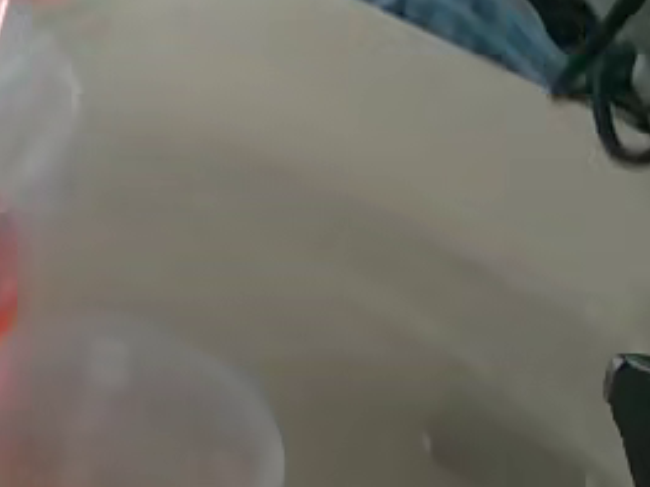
The camera is separated from the spot at pixel 413,339 by 17 inches.
The estimated depth of the spot at pixel 384,295 from the camera is 17 inches.
The range from the camera to the spot at pixel 473,48 is 33 inches.
Checking the spot at pixel 611,21 against the spot at pixel 485,290, the farther from the camera turns out to be the spot at pixel 485,290.
In this image, the depth of the spot at pixel 488,270 is roughly 19 inches.
The camera is separated from the spot at pixel 574,290 by 20 inches.
Measured point to point, the spot at pixel 473,48 and the spot at pixel 611,21 are 21 inches apart.
